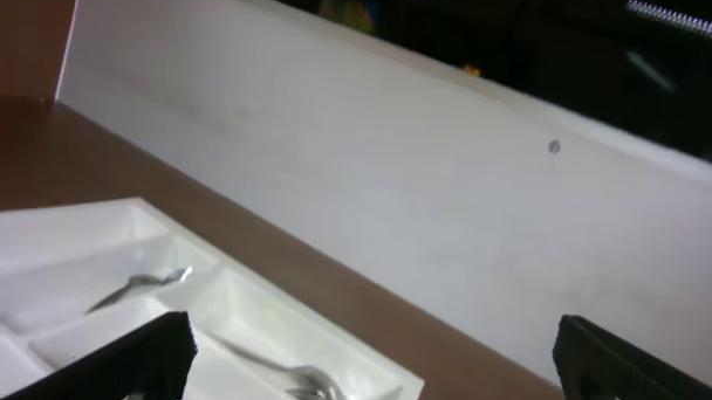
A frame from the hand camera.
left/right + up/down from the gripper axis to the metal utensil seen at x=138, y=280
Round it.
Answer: Left 10 inches, then down 8 inches
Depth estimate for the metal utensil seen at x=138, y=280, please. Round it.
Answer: 17 inches
